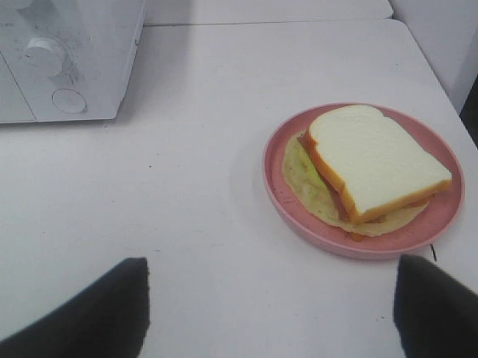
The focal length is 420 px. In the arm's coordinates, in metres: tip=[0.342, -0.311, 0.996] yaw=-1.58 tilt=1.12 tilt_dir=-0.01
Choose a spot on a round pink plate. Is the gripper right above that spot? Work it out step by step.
Round pink plate: pixel (289, 205)
Where the gripper would land: below the image
Gap right in the image ≈ 0.027 m
Gap up in the image ≈ 0.223 m
Image right, in the arm's axes = (cos(yaw), sin(yaw)) = (cos(-1.58), sin(-1.58)) = (-0.009, -1.000)
Image up, in the arm's axes = (-sin(yaw), cos(yaw)) = (1.000, -0.009)
Move = gap right × image right + gap up × image up = 0.027 × (-0.009, -1.000) + 0.223 × (1.000, -0.009) = (0.223, -0.029) m
Target = tip + move = (0.342, -0.311) + (0.223, -0.029) = (0.565, -0.340) m
Length of the move = √(0.223² + (-0.029)²) = 0.225 m
Lined up (within 0.02 m)? 0.225 ≥ 0.02, so no
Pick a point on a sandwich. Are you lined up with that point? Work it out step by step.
Sandwich: pixel (374, 161)
Where the gripper would land: below the image
Gap right in the image ≈ 0.107 m
Gap up in the image ≈ 0.235 m
Image right, in the arm's axes = (cos(yaw), sin(yaw)) = (cos(-1.58), sin(-1.58)) = (-0.009, -1.000)
Image up, in the arm's axes = (-sin(yaw), cos(yaw)) = (1.000, -0.009)
Move = gap right × image right + gap up × image up = 0.107 × (-0.009, -1.000) + 0.235 × (1.000, -0.009) = (0.234, -0.109) m
Target = tip + move = (0.342, -0.311) + (0.234, -0.109) = (0.576, -0.420) m
Length of the move = √(0.234² + (-0.109)²) = 0.258 m
Lined up (within 0.02 m)? 0.258 ≥ 0.02, so no
